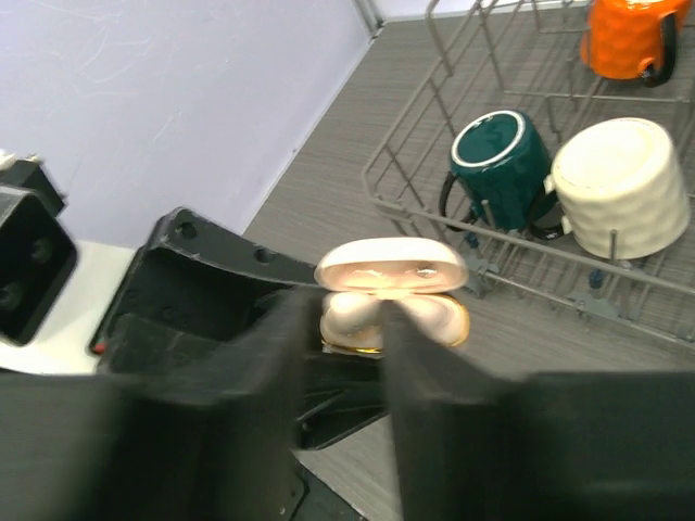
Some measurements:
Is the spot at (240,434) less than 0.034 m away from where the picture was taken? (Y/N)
N.
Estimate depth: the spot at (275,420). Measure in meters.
Its depth is about 0.111 m.
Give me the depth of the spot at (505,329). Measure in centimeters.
Looks like 42.0 cm.
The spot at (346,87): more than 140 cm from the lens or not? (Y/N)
N.
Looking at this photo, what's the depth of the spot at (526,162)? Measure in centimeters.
37.0 cm, roughly.
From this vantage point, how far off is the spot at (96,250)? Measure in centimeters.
I'd estimate 17.0 cm.
